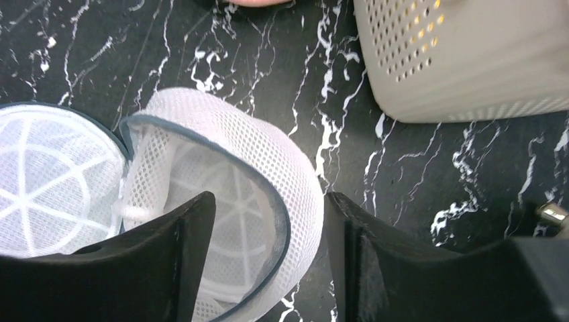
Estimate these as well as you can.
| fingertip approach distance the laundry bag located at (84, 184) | 6.8 centimeters. |
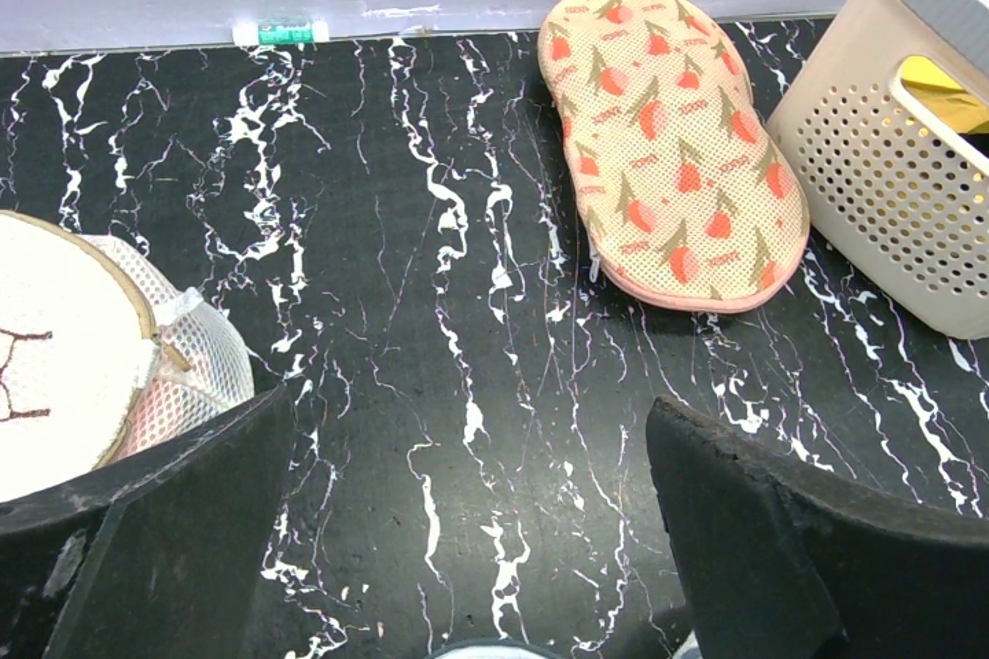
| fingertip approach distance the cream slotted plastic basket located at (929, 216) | 22.9 centimeters. |
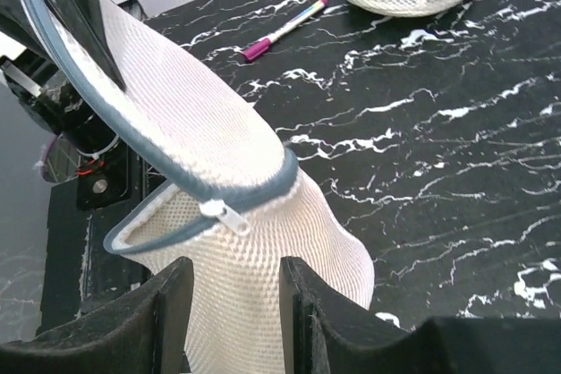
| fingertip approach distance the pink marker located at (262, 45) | 42.4 centimeters. |
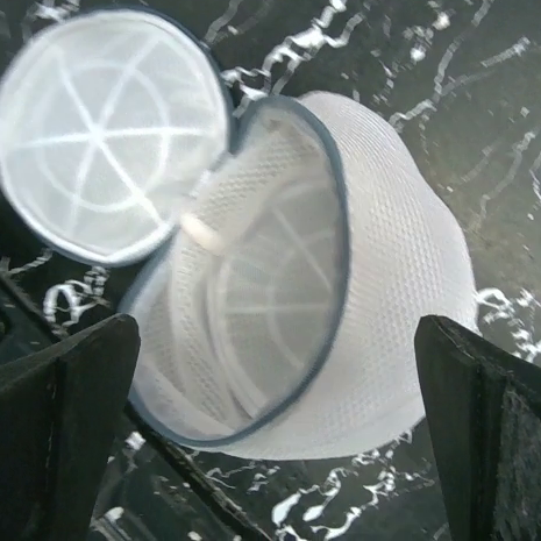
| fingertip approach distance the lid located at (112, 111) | 18.3 centimeters. |
